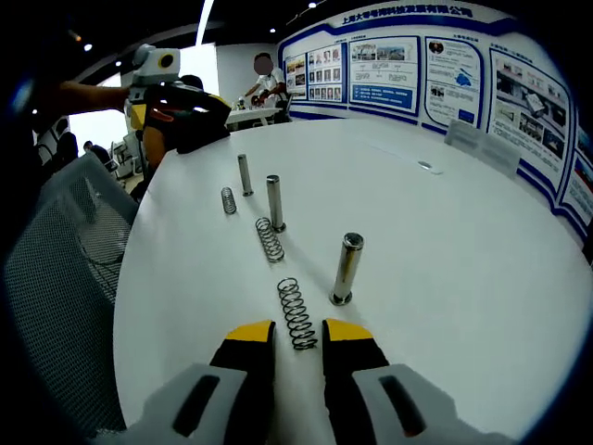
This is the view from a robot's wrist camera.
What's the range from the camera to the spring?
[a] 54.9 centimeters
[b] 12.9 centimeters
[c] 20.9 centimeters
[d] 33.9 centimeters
b
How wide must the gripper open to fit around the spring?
1.7 centimeters
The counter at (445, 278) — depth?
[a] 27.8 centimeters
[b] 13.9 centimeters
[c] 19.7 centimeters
b
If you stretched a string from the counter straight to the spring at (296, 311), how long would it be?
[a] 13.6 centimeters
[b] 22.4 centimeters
a
